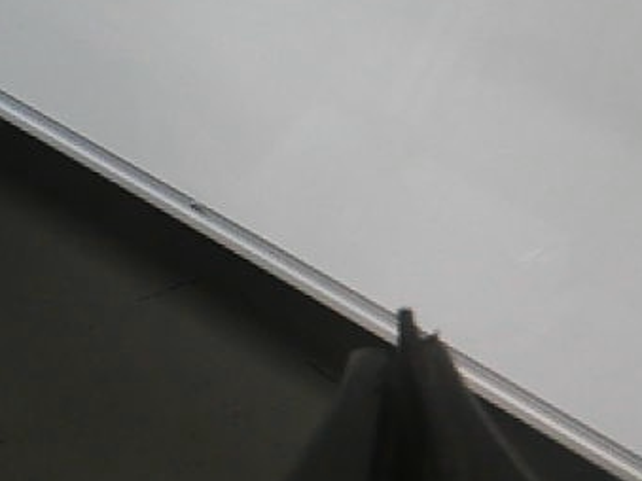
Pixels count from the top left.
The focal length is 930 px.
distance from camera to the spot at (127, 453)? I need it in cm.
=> approx. 121.3 cm
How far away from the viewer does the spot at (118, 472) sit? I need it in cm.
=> approx. 120.3 cm
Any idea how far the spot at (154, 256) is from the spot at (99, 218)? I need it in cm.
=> approx. 10.3 cm
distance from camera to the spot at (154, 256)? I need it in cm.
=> approx. 134.2 cm
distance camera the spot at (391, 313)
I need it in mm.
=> approx. 521 mm
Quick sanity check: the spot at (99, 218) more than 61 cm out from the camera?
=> yes
